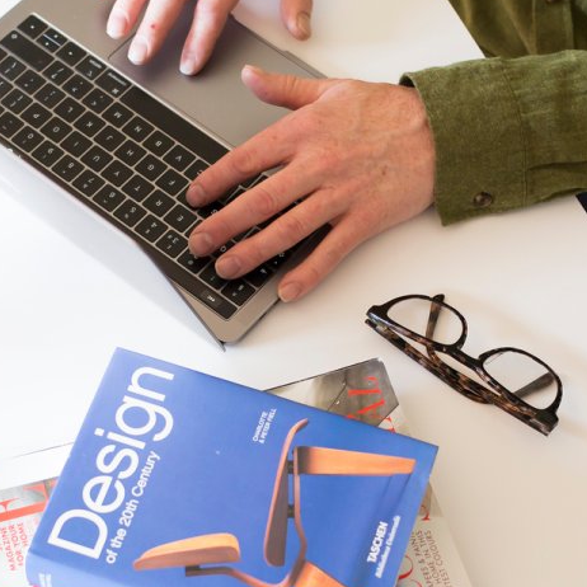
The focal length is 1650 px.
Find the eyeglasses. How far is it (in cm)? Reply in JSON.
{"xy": [465, 370], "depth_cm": 94.8}
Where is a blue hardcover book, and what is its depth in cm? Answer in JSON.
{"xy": [231, 517], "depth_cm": 84.8}
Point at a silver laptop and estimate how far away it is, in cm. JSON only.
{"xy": [95, 131], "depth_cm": 100.7}
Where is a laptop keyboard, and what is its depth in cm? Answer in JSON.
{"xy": [103, 148], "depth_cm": 100.1}
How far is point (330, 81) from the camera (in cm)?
102.9
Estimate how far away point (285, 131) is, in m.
1.00
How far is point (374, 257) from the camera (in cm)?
99.2
